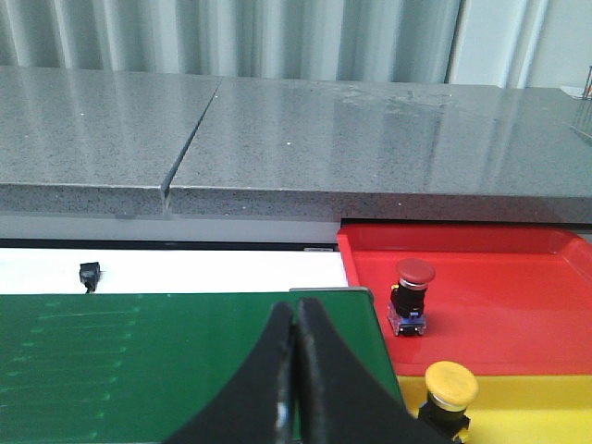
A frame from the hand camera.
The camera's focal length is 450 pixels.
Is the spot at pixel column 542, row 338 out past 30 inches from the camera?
Nope.
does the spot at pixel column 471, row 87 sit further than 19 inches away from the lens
Yep.
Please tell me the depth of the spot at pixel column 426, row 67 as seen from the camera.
44.2 inches or so.
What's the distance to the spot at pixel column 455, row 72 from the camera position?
44.3 inches or so.
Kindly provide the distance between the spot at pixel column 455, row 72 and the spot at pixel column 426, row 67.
approx 2.8 inches
